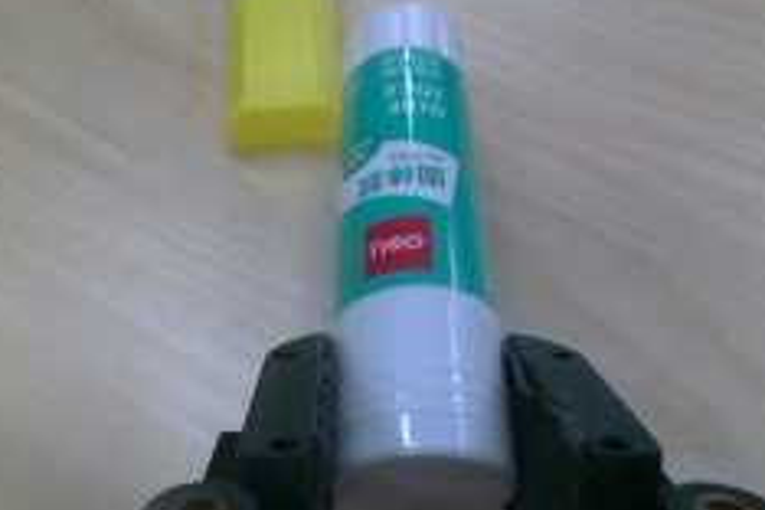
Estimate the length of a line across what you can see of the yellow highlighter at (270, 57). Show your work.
Actual span ≈ 2.3 cm
Edge pixels: (230, 57), (338, 57)
Apparent span = 338 − 230 = 108 px
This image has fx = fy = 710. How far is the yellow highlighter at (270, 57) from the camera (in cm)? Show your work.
Distance from the camera = focal length × actual span ÷ apparent span = 710 × 2.3 ÷ 108 = 15.1 cm
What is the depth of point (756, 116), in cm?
15.3
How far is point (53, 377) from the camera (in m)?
0.13
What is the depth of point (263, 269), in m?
0.14
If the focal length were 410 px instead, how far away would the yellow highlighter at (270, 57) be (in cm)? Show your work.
Distance from the camera = focal length × actual span ÷ apparent span = 410 × 2.3 ÷ 108 = 8.7 cm
